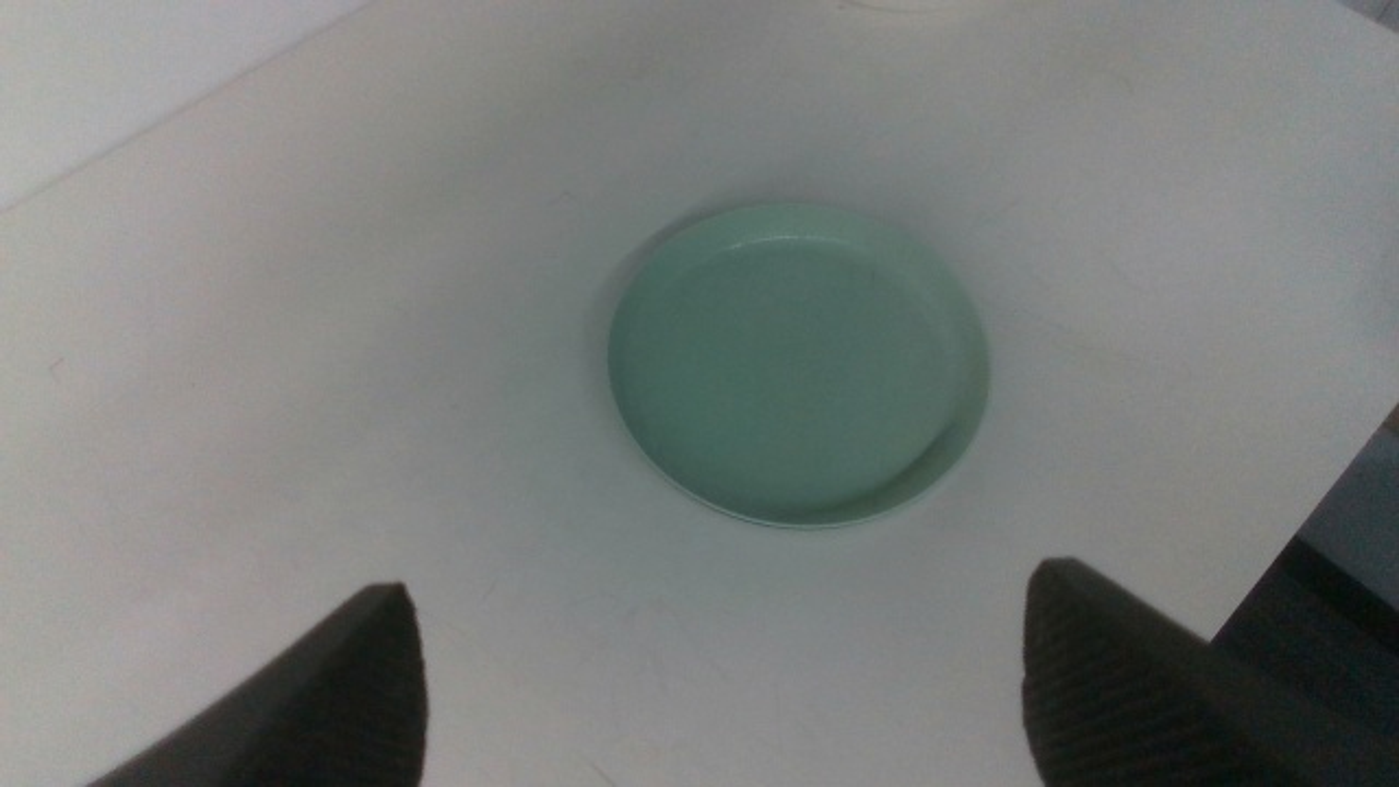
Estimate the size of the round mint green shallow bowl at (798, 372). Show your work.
True size ≈ 18.6 cm
Edge pixels: (610, 366), (986, 366)
Size in the image = 986 − 610 = 376 px
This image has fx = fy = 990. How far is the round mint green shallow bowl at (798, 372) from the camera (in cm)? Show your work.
Distance = focal length × true size / size in the image = 990 × 18.6 / 376 = 49.0 cm
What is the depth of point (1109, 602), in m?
0.103
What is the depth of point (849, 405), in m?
0.486
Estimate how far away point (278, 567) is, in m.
0.455
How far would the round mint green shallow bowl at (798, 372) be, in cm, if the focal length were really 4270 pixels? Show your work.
Distance = focal length × true size / size in the image = 4270 × 18.6 / 376 = 211.2 cm
